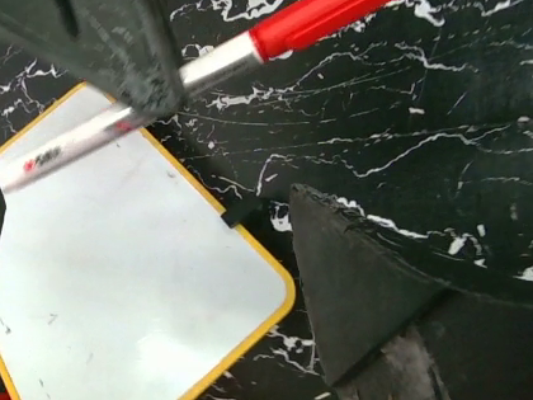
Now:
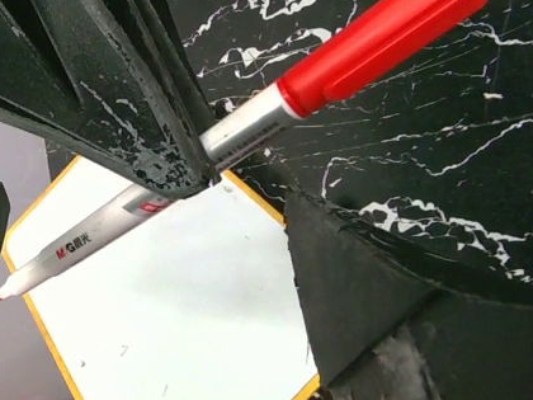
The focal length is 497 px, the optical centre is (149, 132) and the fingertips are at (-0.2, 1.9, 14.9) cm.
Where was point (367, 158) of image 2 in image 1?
[303, 157]
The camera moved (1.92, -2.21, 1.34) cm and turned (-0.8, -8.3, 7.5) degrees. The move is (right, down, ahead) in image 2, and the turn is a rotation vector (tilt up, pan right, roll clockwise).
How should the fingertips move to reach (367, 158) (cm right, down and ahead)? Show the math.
In image 1: (303, 157)
Lens distortion: small
Without the rotation = (303, 157) rotated by (0.8, 8.3, -7.5) degrees = (388, 125)
Parallax in y = 125 - 158 = -33 px
Pixels from centre = 125 - 132 = -7 px
Depth = (focal length * move down - pixels from centre * move ahead) / parallax = (497 * (-2.21) - (-7) * 1.34) / (-33) = (-1098.37 - (-9.38)) / (-33) = -1088.99 / (-33) = 33.0 cm
Right of the camera = (x - centre x) * depth / focal length = (367 - 149) * 33.0 / 497 = 14.5 cm
Down from the camera = (y - centre y) * depth / focal length = (158 - 132) * 33.0 / 497 = 1.7 cm
Offset = (right, down, depth) - fingertips = (14.5, 1.7, 33.0) - (-0.2, 1.9, 14.9) = (14.7, -0.2, 18.1) cm
Between the fingers? no
